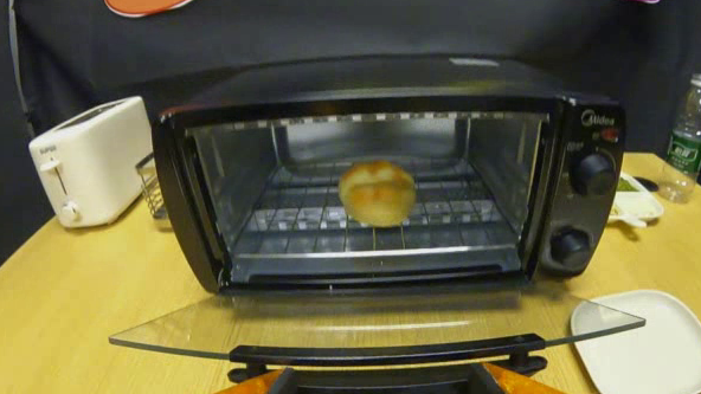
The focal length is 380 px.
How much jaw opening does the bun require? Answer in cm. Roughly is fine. 7
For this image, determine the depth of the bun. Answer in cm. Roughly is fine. 32
